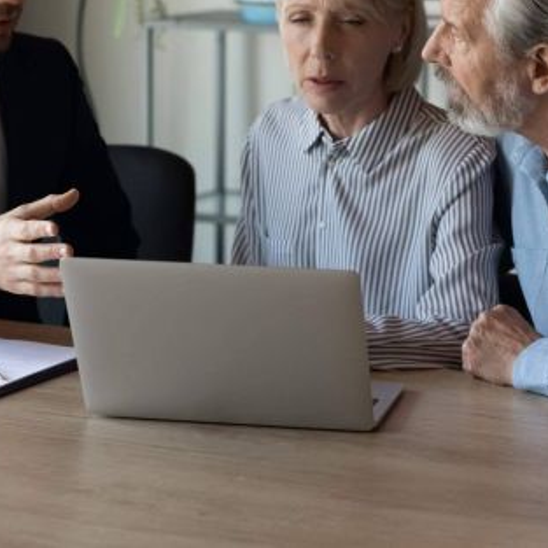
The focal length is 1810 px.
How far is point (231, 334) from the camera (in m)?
2.105
